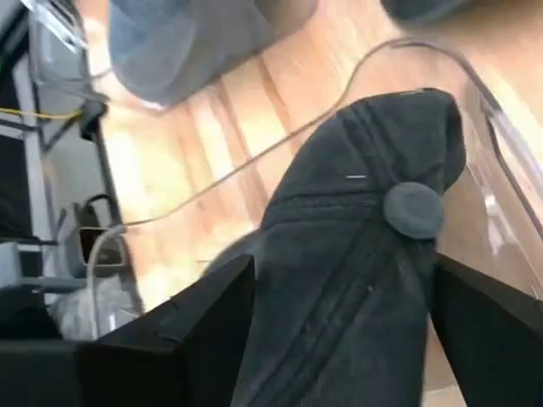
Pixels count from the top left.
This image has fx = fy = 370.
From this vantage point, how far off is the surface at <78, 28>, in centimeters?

The surface at <78, 28> sits about 54.0 cm away.

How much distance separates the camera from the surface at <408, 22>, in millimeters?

Somewhere near 248 mm.

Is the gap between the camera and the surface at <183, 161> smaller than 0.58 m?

Yes

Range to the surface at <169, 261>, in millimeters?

Estimated at 368 mm.

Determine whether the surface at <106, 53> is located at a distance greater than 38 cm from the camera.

Yes

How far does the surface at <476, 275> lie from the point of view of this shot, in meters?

Close to 0.082 m.

